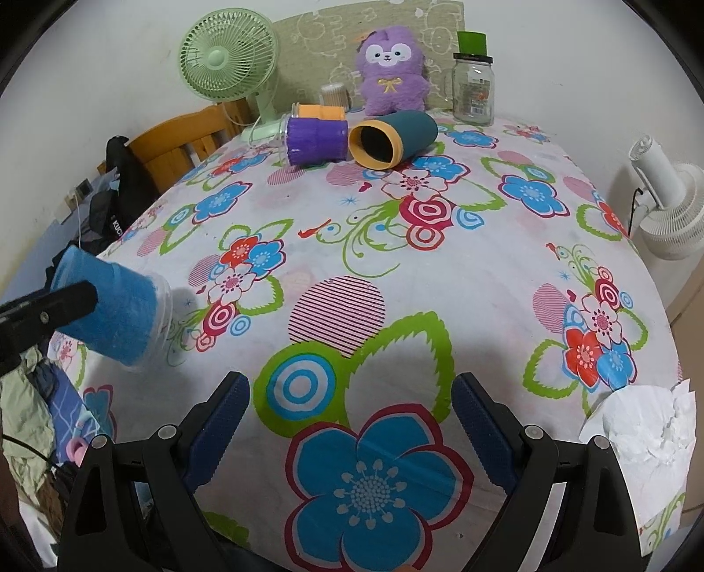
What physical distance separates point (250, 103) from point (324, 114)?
41.5 centimetres

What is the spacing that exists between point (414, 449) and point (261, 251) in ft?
0.607

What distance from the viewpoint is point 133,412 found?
0.442 feet

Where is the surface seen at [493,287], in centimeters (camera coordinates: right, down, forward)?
(9.2, -0.8, 15.6)

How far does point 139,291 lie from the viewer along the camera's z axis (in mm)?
134

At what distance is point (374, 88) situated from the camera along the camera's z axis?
406mm

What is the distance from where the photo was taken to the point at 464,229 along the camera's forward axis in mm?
194

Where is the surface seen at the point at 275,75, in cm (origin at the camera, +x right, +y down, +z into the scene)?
(-17.1, -51.4, 44.3)

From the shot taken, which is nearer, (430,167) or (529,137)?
(430,167)

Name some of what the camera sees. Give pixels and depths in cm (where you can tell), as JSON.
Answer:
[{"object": "white fan", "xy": [669, 207]}, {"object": "flowered cloth", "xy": [396, 286], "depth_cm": 16.9}, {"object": "blue cup", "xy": [110, 310]}]

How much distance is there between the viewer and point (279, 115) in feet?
1.703

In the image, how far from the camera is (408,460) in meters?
0.105

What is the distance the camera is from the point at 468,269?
0.553ft

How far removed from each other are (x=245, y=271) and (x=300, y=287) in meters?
0.056

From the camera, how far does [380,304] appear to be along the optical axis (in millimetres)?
162

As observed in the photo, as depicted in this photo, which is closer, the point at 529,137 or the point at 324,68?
the point at 529,137

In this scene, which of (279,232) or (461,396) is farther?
(279,232)

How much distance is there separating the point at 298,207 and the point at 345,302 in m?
0.131
